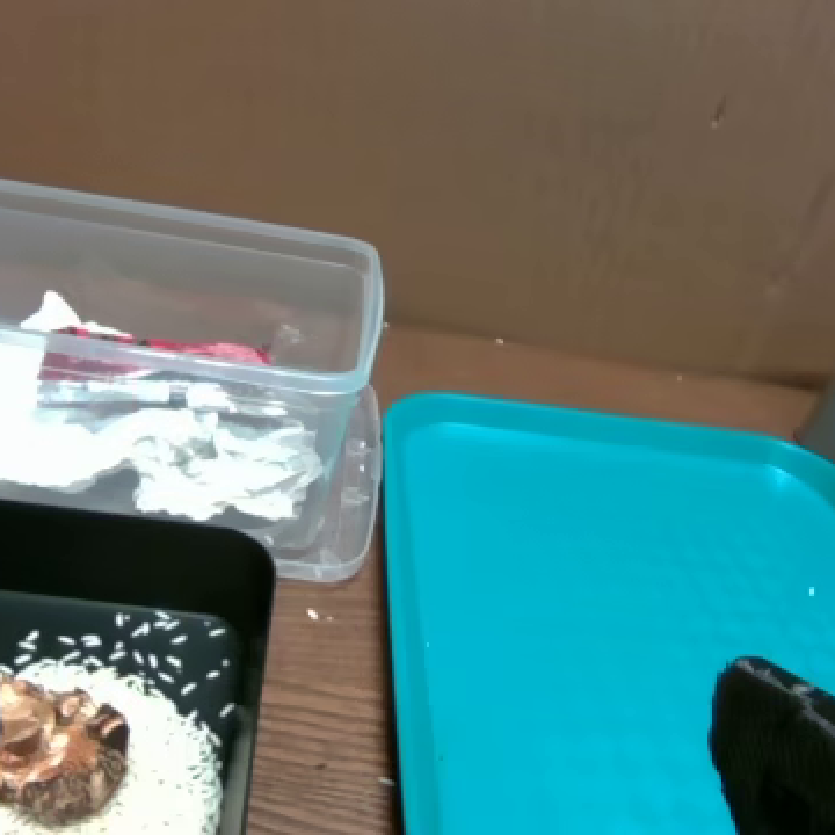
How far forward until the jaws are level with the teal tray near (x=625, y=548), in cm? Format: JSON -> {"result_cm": 26.0}
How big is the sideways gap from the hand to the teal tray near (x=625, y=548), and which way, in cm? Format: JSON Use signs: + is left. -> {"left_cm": -14.3}
